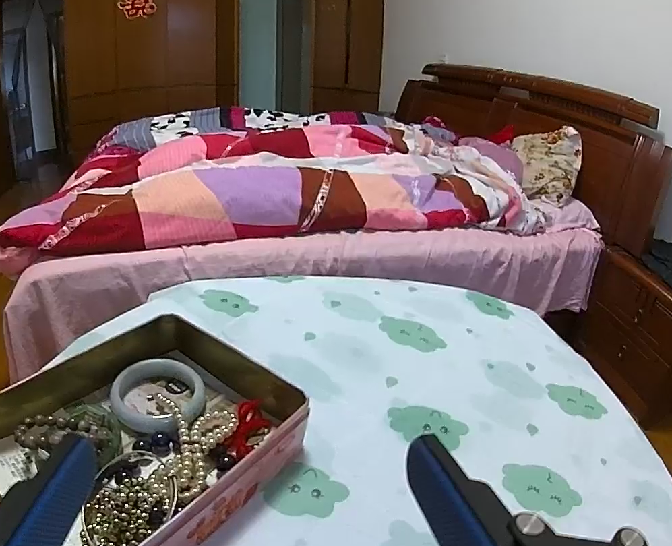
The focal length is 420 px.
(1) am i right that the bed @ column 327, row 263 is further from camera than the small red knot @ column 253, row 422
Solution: Yes.
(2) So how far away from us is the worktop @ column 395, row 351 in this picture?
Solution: About 38 cm.
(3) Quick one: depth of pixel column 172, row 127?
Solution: About 179 cm.
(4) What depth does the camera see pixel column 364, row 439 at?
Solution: About 29 cm.
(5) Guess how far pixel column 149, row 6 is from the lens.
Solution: About 248 cm.
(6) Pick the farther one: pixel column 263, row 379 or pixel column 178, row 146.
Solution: Pixel column 178, row 146.
